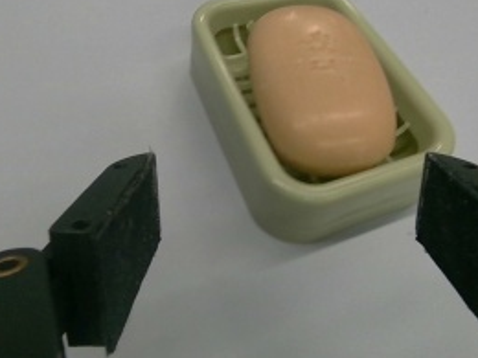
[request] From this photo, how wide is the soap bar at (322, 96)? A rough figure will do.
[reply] Approximately 5 centimeters.
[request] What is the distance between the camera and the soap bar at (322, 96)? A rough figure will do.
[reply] Approximately 15 centimeters.
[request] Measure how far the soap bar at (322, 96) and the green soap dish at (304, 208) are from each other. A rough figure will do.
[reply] Approximately 4 centimeters.
